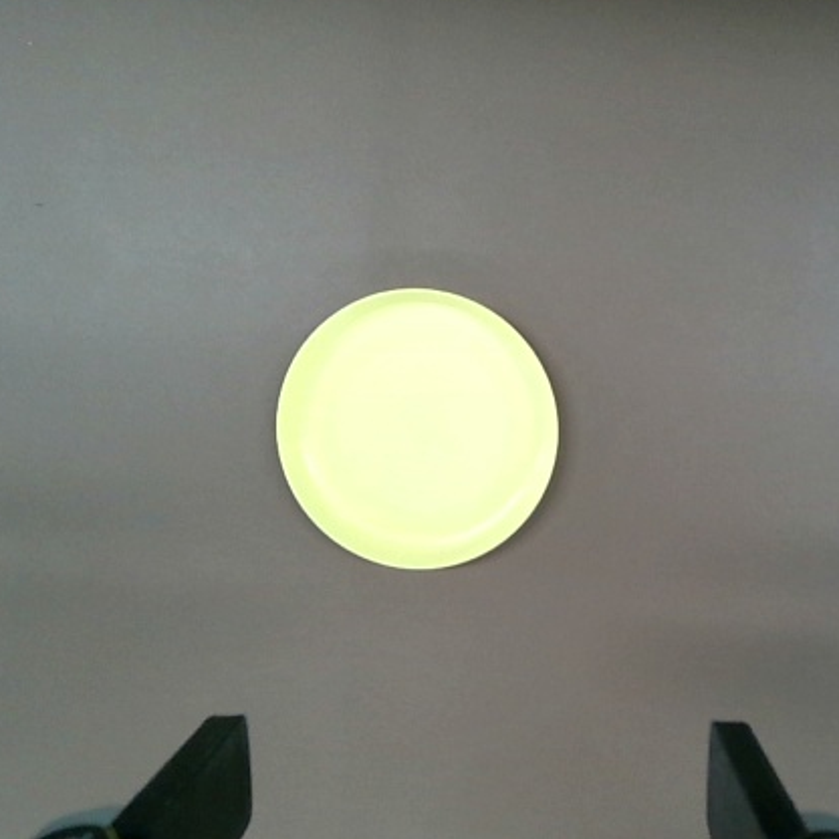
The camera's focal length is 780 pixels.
(1) For the yellow plate near 416,424, is its width over 10 cm? Yes or no?
Solution: Yes.
(2) How far into the scene is the yellow plate near 416,424, counting from the camera?
Solution: The camera's distance to the yellow plate near 416,424 comes out to 52.6 cm.
